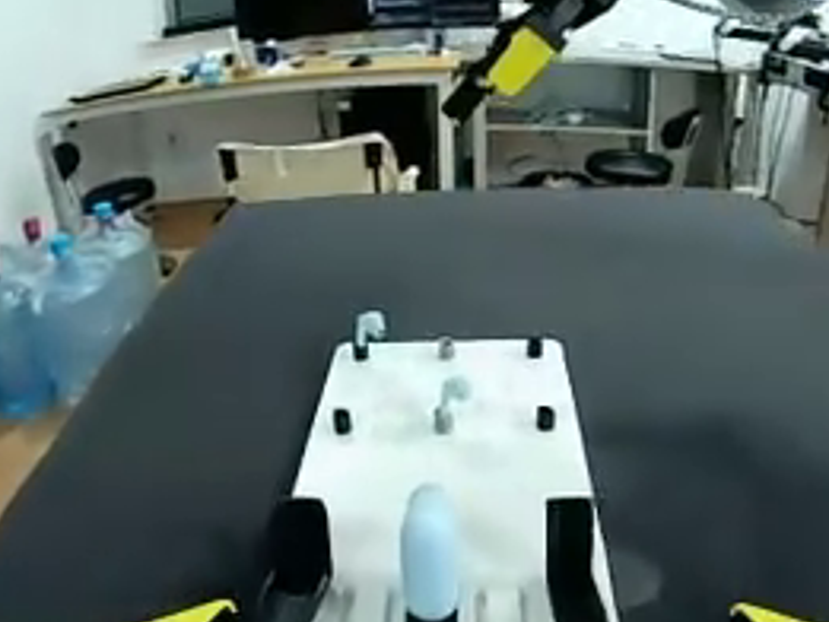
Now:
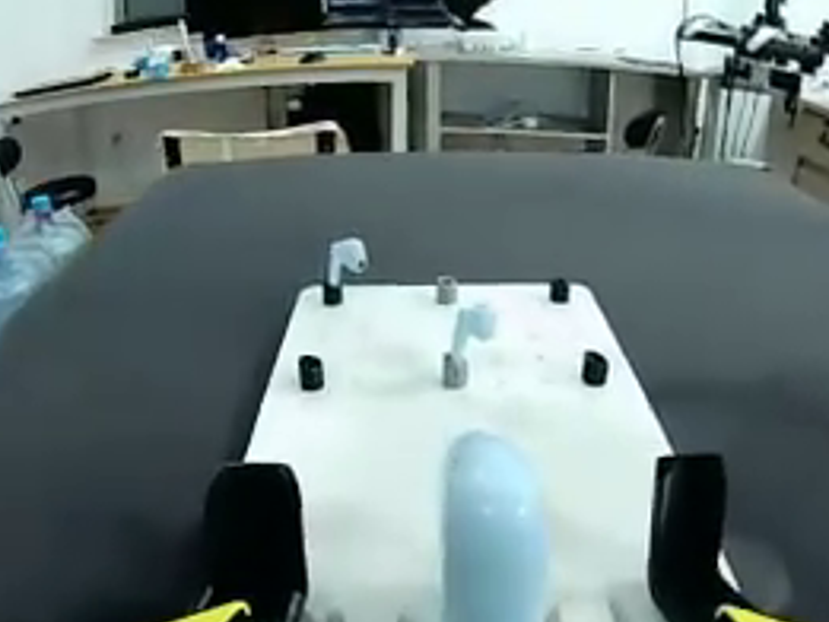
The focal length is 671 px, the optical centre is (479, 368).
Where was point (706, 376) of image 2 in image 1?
[649, 419]
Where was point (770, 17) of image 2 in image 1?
[801, 18]
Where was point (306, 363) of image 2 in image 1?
[338, 414]
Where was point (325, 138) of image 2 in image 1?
[372, 149]
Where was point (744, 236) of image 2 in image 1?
[717, 278]
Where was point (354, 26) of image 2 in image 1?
[400, 27]
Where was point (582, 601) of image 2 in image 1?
[502, 587]
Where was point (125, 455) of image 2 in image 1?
[212, 480]
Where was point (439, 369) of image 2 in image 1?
[432, 419]
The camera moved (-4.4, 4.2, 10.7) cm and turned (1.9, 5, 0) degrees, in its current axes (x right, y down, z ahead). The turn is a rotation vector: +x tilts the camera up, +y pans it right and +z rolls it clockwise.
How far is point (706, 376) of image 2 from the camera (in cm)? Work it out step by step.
In image 1: (649, 419)
Lens distortion: too large to triangulate
Estimated depth: about 30.9 cm
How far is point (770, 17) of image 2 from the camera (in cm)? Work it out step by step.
In image 1: (801, 18)
Lens distortion: too large to triangulate
Estimated depth: about 184.1 cm
